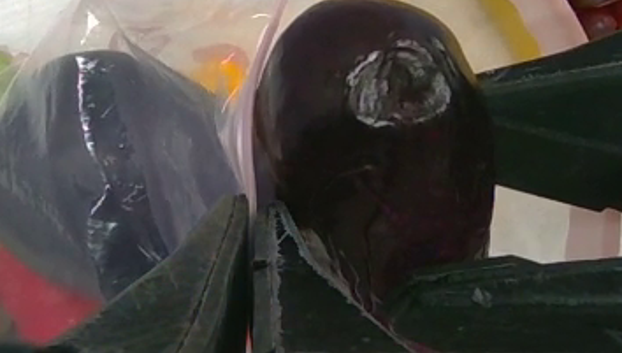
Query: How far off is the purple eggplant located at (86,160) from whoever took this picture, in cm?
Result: 20.4 cm.
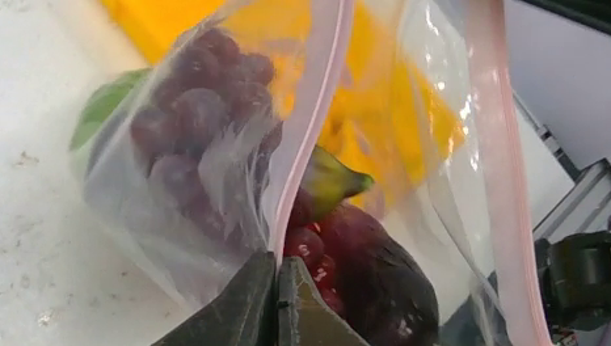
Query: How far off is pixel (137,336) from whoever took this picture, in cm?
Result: 45.6 cm.
